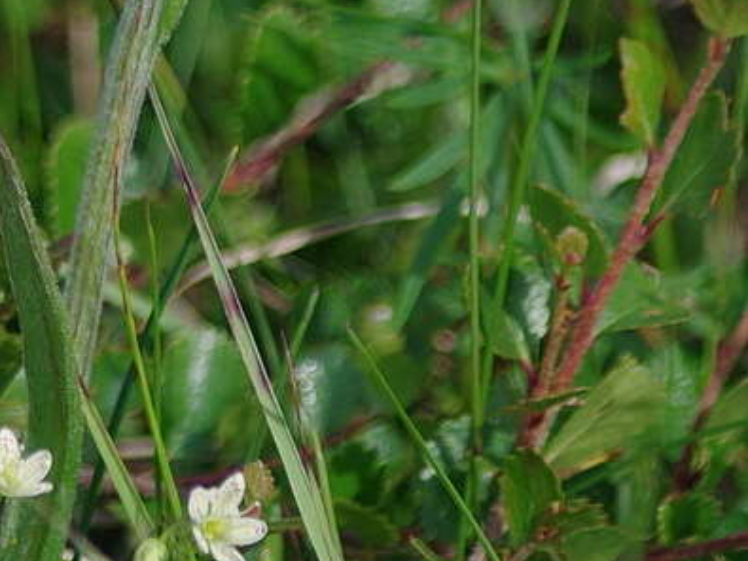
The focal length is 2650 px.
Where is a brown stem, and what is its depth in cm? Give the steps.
Location: (629, 234)
Edge pixels: (531, 446), (724, 36)
Size in the image = sqrt((724 - 531)^2 + (446 - 36)^2) = 453 px
True size ≈ 5.0 cm
Distance = focal length * true size / size in the image = 2650 * 5.0 / 453 = 29.2 cm
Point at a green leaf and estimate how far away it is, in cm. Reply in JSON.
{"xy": [65, 448], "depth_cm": 25.2}
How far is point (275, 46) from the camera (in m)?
0.349
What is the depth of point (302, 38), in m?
0.348
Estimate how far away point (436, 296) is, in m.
0.317
